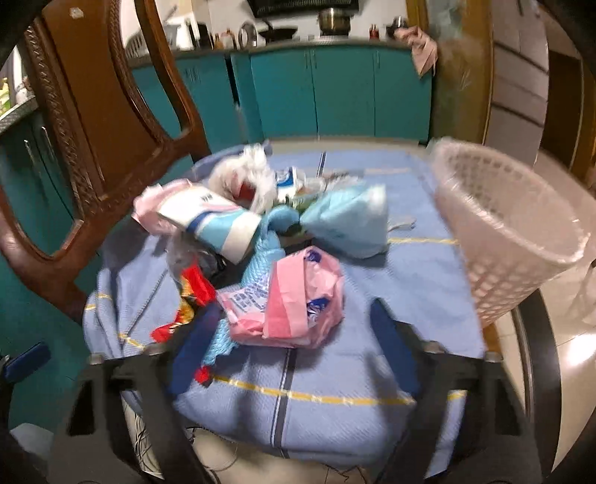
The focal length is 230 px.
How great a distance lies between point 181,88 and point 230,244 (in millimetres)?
363

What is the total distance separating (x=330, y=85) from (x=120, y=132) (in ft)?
4.859

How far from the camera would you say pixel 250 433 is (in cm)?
11.7

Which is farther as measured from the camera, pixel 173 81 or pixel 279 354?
pixel 173 81

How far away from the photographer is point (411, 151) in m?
1.383

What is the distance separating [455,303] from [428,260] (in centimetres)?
5.3

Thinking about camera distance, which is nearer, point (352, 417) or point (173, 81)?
point (352, 417)

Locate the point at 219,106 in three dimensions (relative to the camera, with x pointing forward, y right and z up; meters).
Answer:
(1.011, -0.398, 0.712)

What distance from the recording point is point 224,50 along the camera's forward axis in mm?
878

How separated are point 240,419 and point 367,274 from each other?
0.522 feet

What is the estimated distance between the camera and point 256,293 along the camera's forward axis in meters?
0.153

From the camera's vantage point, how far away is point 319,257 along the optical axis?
0.477ft

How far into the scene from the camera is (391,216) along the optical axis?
0.820ft

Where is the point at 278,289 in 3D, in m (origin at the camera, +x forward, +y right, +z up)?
(0.131, -0.009, -0.027)

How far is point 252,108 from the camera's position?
1.363 metres

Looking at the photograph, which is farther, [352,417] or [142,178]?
[142,178]

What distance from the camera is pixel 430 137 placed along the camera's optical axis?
1340 millimetres

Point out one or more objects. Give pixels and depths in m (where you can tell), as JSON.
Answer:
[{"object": "cloth-covered round table", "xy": [428, 304], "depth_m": 0.162}, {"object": "white mesh basket", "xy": [499, 238]}, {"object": "light blue packet", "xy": [350, 220], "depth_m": 0.179}, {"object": "blue cloth", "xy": [335, 421], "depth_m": 0.114}, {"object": "crumpled pink bag", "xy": [298, 302], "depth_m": 0.125}]
